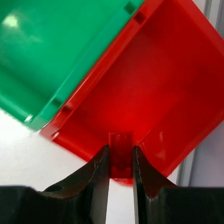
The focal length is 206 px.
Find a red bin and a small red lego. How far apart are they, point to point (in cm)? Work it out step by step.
Red bin: pixel (166, 89), depth: about 24.7 cm
Small red lego: pixel (121, 149), depth: about 13.9 cm
Gap across the image: about 7.8 cm
Depth gap = 24.7 - 13.9 = 10.8 cm
Total distance = sqrt(gap across the image^2 + depth gap^2) = sqrt(7.8^2 + 10.8^2) = 13.3 cm
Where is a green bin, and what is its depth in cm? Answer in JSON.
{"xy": [36, 57], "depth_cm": 21.6}
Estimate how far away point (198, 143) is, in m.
0.194
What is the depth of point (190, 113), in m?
0.220
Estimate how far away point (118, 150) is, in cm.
13.9
